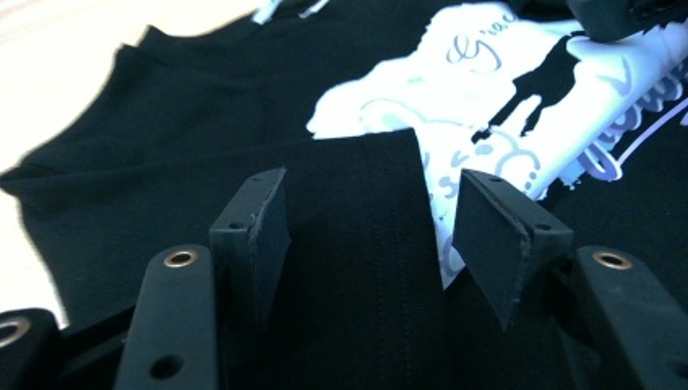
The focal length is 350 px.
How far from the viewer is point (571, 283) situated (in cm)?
6.7

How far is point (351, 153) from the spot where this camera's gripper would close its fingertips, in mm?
28

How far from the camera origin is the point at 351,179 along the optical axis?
4.84 inches

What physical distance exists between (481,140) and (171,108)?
0.14 meters

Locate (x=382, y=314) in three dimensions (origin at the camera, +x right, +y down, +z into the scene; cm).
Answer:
(1.1, 3.3, 9.9)

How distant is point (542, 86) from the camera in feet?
0.45

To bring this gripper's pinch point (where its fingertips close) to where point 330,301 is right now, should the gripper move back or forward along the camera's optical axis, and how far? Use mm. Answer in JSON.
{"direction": "back", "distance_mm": 22}

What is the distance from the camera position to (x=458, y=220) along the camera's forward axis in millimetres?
99

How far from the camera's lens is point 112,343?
2.56 inches

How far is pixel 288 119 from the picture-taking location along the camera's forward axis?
0.536ft

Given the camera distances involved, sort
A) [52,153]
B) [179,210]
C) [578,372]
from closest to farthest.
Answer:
1. [578,372]
2. [179,210]
3. [52,153]

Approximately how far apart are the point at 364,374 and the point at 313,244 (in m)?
0.04

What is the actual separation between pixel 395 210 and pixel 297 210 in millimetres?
32

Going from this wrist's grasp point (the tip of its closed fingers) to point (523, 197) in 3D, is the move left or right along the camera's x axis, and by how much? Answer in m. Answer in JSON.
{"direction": "right", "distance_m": 0.033}

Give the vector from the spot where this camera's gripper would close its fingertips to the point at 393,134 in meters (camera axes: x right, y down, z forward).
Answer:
(0.009, -0.030, 0.018)

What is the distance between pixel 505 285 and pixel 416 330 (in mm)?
30

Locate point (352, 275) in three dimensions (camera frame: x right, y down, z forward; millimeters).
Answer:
(3, 24, 106)

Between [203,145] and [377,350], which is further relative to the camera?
[203,145]

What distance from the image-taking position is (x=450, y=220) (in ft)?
0.34

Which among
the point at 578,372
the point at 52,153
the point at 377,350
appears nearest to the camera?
the point at 578,372

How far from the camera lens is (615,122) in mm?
146

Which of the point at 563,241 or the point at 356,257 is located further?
the point at 356,257

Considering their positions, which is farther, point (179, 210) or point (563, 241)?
point (179, 210)

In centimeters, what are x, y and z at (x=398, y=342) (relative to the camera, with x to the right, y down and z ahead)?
(1.5, 4.0, 9.5)

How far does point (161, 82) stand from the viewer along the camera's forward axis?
182mm

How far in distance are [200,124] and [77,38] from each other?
5.30 inches

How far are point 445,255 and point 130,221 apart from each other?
106 millimetres
